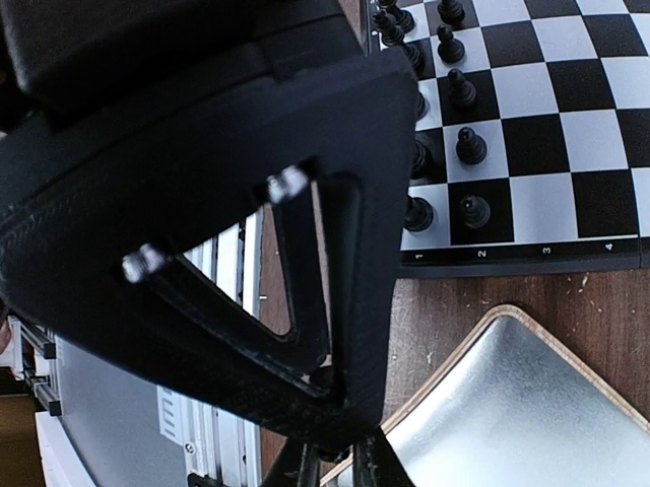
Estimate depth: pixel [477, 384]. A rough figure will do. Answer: 157 millimeters
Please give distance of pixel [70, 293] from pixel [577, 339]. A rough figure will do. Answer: 190 millimeters
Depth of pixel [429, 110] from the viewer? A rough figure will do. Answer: 174 millimeters
